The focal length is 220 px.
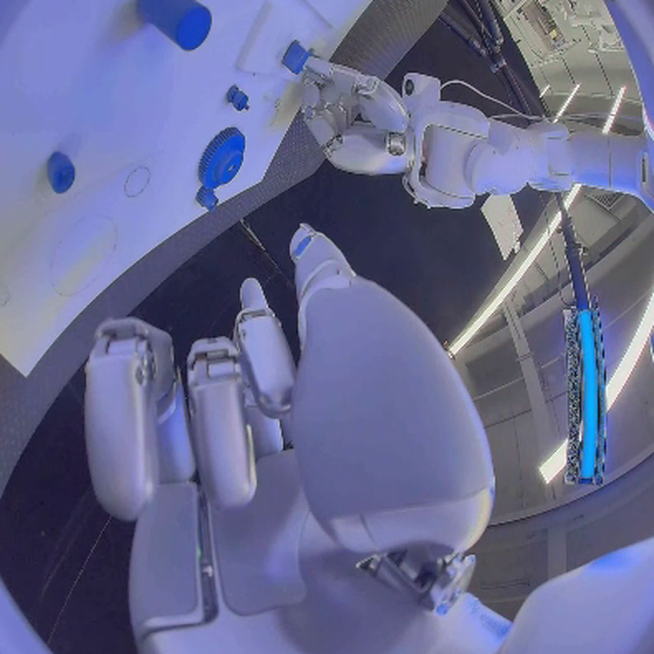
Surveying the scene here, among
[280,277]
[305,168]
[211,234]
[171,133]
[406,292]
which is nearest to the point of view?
[171,133]

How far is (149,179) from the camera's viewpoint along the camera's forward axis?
13.1 centimetres

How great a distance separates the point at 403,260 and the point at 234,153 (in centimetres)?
93.1

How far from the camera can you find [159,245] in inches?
8.23

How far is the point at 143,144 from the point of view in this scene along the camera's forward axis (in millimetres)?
103

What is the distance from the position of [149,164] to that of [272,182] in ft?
1.071

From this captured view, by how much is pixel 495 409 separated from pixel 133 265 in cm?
367.9

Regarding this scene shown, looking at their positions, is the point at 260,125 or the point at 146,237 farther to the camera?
the point at 260,125

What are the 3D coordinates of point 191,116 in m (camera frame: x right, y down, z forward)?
(-0.107, -0.132, 0.125)

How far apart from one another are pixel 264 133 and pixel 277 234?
0.638 meters

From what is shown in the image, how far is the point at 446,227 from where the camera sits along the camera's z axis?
936 mm

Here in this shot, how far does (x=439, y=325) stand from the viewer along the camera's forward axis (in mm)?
1104

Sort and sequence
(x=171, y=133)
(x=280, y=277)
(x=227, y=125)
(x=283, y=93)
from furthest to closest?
(x=280, y=277)
(x=283, y=93)
(x=227, y=125)
(x=171, y=133)

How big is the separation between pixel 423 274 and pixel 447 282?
0.148m

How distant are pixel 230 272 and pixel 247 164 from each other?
0.551 m

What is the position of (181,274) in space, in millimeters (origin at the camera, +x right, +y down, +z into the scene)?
(-473, -134, 624)

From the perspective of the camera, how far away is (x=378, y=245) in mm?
968

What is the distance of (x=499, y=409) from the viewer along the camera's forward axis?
2.511 meters

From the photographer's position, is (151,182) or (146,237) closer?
(151,182)

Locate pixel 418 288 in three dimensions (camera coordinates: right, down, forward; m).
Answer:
(0.451, -0.148, 1.044)

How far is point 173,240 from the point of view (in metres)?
0.229

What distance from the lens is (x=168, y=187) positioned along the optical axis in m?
0.159
